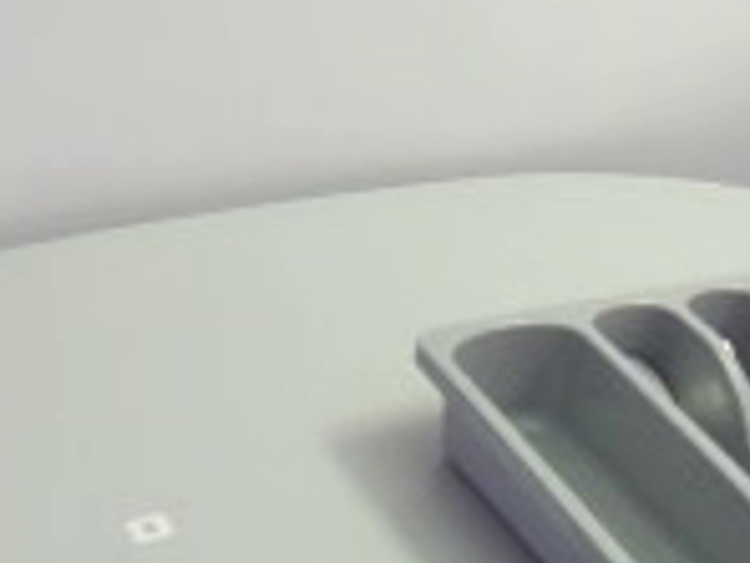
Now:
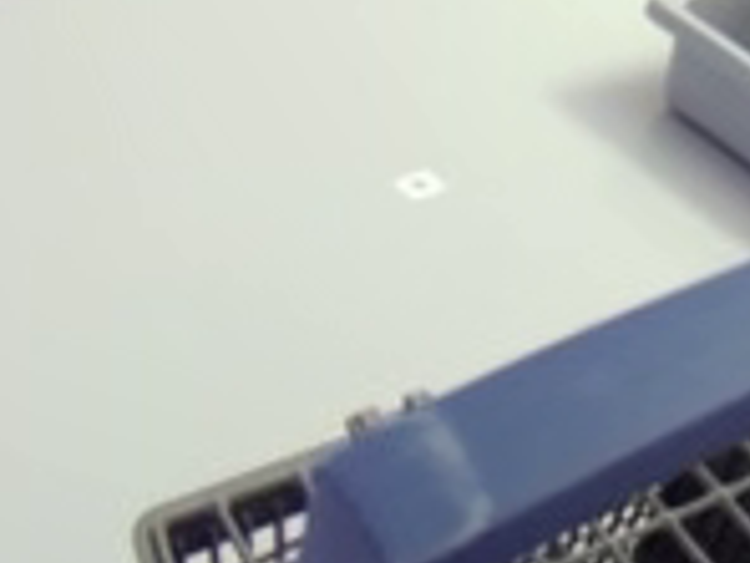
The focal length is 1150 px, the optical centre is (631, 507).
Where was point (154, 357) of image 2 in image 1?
out of view
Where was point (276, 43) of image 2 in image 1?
[79, 363]
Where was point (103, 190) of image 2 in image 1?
out of view
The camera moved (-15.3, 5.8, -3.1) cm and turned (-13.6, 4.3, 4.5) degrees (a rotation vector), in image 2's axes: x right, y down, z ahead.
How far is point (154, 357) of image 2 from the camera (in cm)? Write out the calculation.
Same point in image 1: out of view, so can't triangulate
Estimated depth ≈ 37.5 cm
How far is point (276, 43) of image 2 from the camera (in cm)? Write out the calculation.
Same point in image 1: (79, 363)
Lens distortion: too large to triangulate
Estimated depth ≈ 51.3 cm
